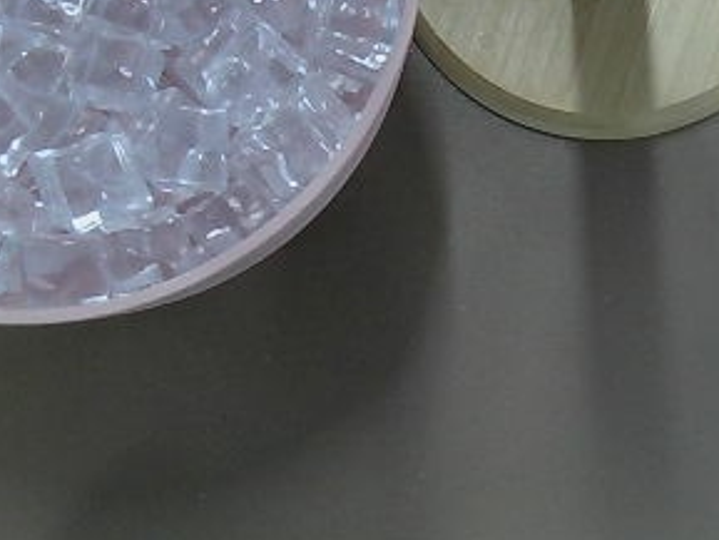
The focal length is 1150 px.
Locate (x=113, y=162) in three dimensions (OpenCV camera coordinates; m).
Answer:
(-0.069, -0.030, 0.341)

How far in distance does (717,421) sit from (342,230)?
0.140 metres

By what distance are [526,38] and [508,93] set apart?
1.9 centimetres

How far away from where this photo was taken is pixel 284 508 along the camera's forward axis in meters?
0.378

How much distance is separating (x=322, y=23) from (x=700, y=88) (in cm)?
12.8

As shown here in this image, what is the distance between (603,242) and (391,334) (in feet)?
0.253

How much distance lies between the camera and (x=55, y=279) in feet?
1.072

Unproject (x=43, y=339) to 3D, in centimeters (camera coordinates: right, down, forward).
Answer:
(-10.4, 2.4, 39.9)

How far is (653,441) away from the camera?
36.6 centimetres

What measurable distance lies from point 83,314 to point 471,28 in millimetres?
167

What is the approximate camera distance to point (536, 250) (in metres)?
0.382

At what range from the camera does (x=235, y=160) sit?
32.9cm

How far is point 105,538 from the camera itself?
38.5cm

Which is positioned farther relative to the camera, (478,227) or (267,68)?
(478,227)

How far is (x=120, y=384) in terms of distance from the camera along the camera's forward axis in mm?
393

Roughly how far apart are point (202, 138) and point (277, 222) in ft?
0.172

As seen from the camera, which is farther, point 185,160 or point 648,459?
point 648,459

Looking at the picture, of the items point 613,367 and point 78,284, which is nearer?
point 78,284

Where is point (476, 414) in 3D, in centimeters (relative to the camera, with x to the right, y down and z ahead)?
(3.8, 4.7, 37.5)

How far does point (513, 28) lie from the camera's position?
0.387 m

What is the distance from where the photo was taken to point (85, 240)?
0.335 m
